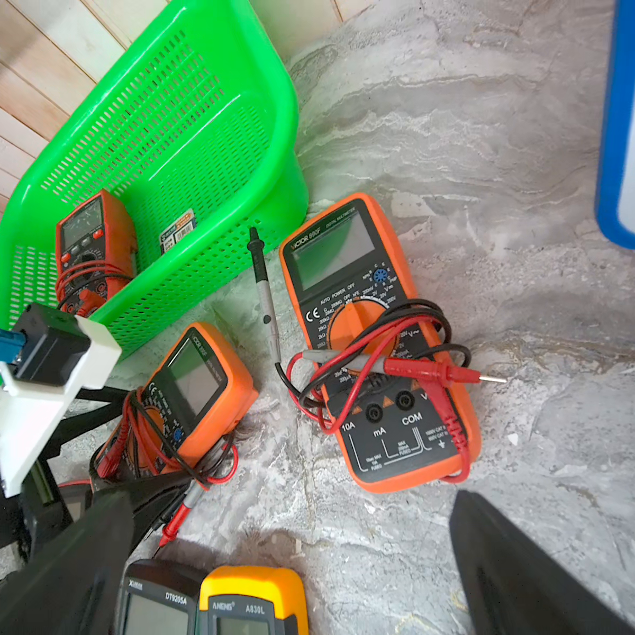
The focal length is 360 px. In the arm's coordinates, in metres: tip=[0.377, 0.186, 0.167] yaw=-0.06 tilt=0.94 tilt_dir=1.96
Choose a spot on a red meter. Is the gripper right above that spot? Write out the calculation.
Red meter: pixel (96, 242)
Where the gripper would land: (412, 485)
Error right in the picture ≈ -0.297 m
Error up in the picture ≈ 0.211 m
Picture right, in the arm's axes = (cos(yaw), sin(yaw)) = (cos(-0.06), sin(-0.06)) = (0.998, -0.060)
Picture up, in the arm's axes = (-sin(yaw), cos(yaw)) = (0.060, 0.998)
Move = error right * picture right + error up * picture up = -0.297 * (0.998, -0.060) + 0.211 * (0.060, 0.998) = (-0.284, 0.228) m
Target = tip + move = (0.377, 0.186) + (-0.284, 0.228) = (0.093, 0.414) m
Length of the move = sqrt((-0.284)^2 + 0.228^2) = 0.364 m
Lined up (within 0.02 m)? 0.364 >= 0.02, so no
